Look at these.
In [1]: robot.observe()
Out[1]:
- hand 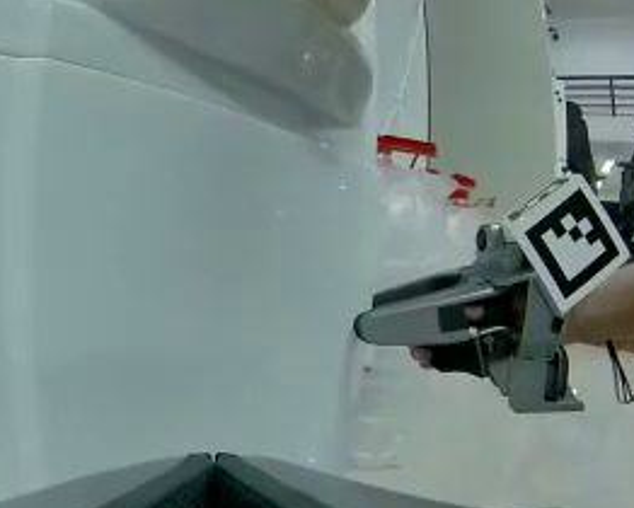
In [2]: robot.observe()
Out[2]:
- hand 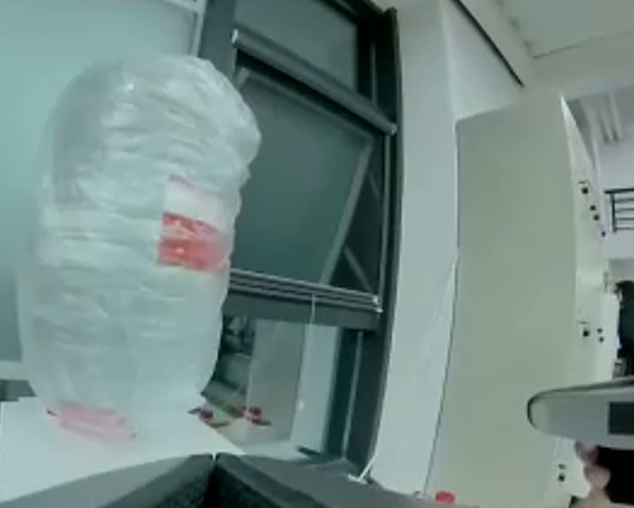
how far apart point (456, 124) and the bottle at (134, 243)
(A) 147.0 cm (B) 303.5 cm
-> A
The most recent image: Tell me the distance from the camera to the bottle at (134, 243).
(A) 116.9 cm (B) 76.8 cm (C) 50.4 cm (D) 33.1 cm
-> D
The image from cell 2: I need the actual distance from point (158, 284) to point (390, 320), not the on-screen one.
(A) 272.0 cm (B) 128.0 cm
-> B
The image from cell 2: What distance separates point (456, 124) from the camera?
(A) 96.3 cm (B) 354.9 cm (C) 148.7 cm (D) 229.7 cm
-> C
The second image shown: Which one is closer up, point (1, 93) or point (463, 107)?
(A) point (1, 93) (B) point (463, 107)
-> A
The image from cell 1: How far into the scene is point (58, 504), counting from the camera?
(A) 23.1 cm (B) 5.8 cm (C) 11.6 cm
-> B
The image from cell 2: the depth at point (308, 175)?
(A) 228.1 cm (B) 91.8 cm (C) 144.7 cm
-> C
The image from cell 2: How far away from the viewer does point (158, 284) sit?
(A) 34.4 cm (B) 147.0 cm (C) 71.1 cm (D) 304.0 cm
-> A
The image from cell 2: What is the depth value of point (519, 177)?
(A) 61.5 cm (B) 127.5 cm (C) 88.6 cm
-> B
